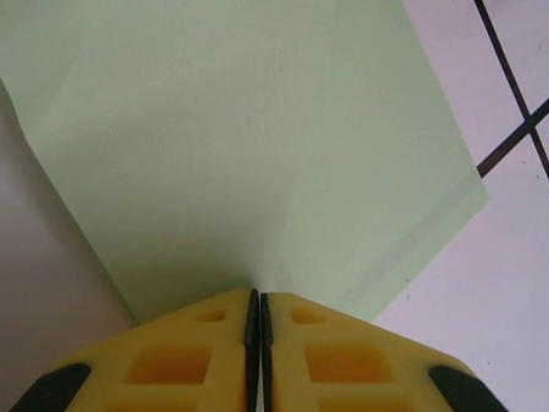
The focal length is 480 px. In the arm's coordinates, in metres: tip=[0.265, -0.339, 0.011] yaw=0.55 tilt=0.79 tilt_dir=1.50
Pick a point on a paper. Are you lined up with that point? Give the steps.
Paper: pixel (209, 62)
Going straight down, the gripper lands at: (249, 310)
Offset right in the picture ≈ -0.009 m
Offset up in the picture ≈ 0.050 m
Picture right, in the arm's axes = (cos(yaw), sin(yaw)) = (cos(0.55), sin(0.55)) = (0.853, 0.523)
Picture up, in the arm's axes = (-sin(yaw), cos(yaw)) = (-0.523, 0.853)
Move = offset right · picture right + offset up · picture up = -0.009 · (0.853, 0.523) + 0.050 · (-0.523, 0.853) = (-0.034, 0.038) m
Goal = tip + move = (0.265, -0.339) + (-0.034, 0.038) = (0.231, -0.301) m
Length of the move = √((-0.034)² + 0.038²) = 0.051 m
Lined up (within 0.02 m)? 0.051 ≥ 0.02, so no
